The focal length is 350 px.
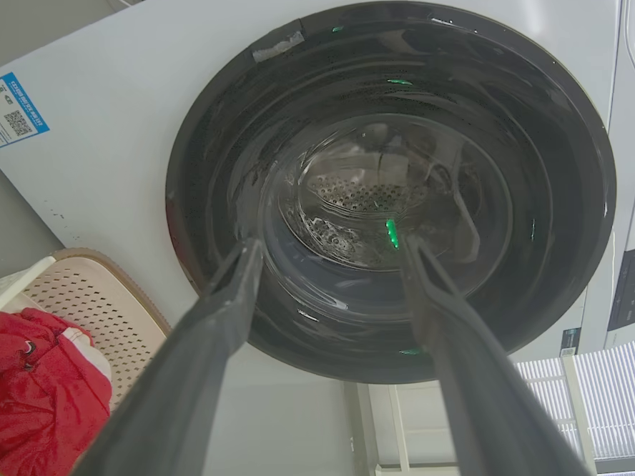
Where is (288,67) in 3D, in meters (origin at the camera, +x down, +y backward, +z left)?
(-0.157, -0.319, 0.027)

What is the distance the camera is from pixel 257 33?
1.081 ft

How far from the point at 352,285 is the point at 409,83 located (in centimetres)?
31.4

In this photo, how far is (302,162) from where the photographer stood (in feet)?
1.408

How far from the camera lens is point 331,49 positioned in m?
0.306

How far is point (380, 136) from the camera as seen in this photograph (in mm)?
400

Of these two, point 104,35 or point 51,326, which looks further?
point 51,326

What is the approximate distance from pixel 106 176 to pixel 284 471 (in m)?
1.021

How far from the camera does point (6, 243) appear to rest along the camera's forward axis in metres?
0.494

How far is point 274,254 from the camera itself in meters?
0.493

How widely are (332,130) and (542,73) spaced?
20.6cm

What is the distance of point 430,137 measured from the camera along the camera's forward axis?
38.2 cm

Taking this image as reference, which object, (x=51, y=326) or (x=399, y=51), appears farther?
(x=51, y=326)

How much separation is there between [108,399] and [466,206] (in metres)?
0.562

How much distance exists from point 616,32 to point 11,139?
690mm

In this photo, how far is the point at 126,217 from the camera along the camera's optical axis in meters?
0.493

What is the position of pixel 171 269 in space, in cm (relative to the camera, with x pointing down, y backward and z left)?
(4.6, -53.5, 21.6)

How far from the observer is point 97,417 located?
49.6 centimetres

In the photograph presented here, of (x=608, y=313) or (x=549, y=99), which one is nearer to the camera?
(x=549, y=99)

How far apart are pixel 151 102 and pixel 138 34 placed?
6.8 cm

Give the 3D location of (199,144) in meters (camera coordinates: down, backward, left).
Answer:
(-0.100, -0.374, 0.124)
